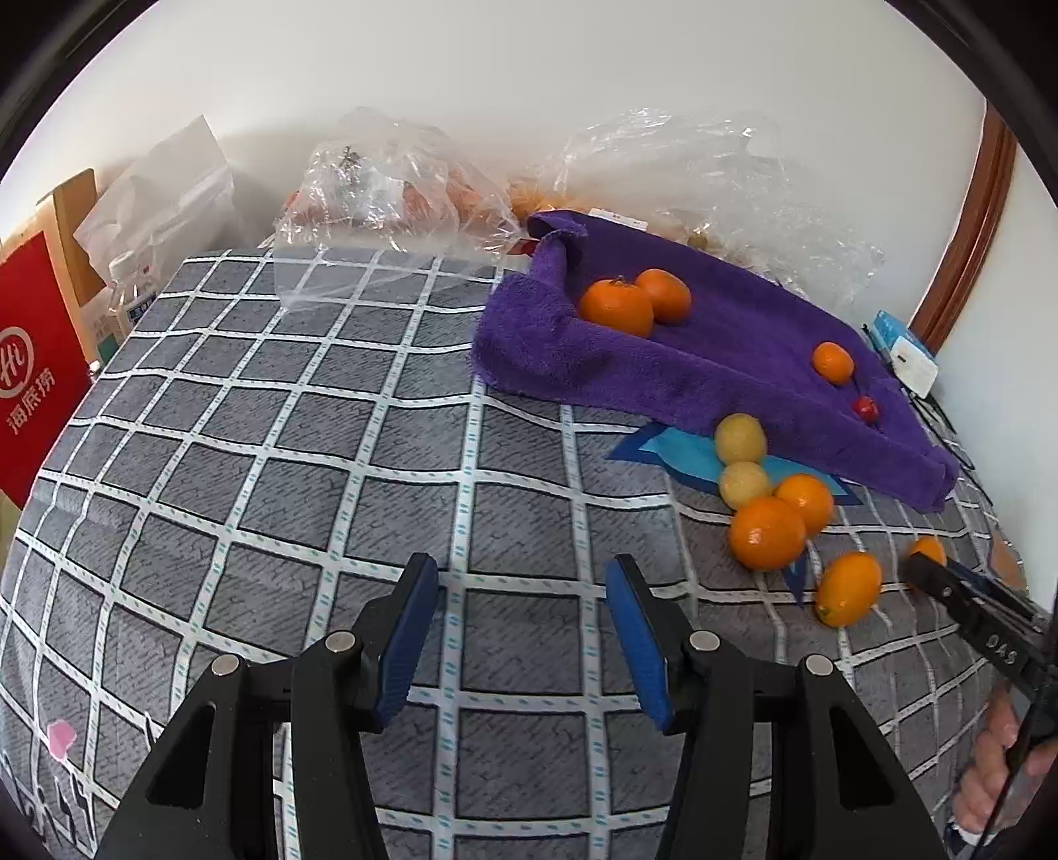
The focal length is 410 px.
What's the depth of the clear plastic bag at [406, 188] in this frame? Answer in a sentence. The z-distance from the camera to the clear plastic bag at [406, 188] is 9.9 inches.
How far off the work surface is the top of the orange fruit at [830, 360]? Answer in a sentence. The top of the orange fruit at [830, 360] is 1.4 inches above the work surface.
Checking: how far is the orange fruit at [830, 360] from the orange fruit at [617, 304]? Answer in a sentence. Going straight from the orange fruit at [830, 360] to the orange fruit at [617, 304] covers 8.4 inches.
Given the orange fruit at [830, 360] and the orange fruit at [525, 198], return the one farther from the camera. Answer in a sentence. Between the orange fruit at [830, 360] and the orange fruit at [525, 198], the greater distance from the camera belongs to the orange fruit at [525, 198].
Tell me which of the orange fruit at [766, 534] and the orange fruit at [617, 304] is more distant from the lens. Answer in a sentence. When the orange fruit at [766, 534] and the orange fruit at [617, 304] are compared by camera distance, the farther is the orange fruit at [617, 304].
